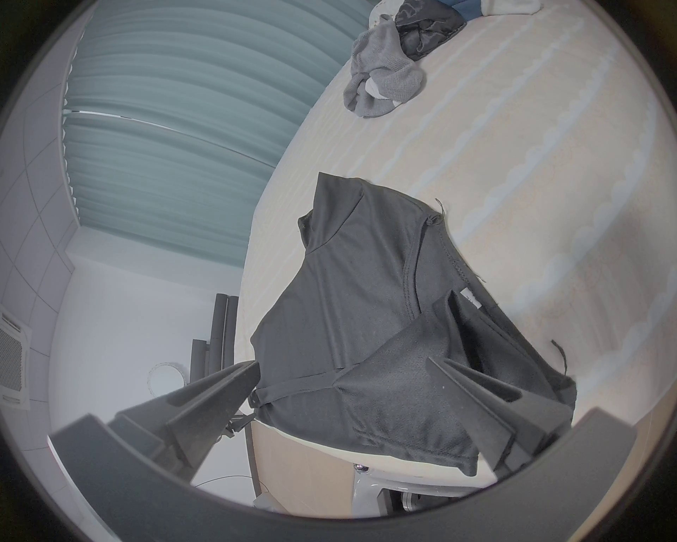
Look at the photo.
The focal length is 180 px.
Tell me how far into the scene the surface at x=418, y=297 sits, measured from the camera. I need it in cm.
16.3
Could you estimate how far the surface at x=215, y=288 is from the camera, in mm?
2159
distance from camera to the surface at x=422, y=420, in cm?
12.0
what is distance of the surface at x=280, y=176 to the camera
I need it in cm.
89.3
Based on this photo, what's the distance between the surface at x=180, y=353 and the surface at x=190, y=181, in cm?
190.4
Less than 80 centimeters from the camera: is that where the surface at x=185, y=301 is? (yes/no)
No
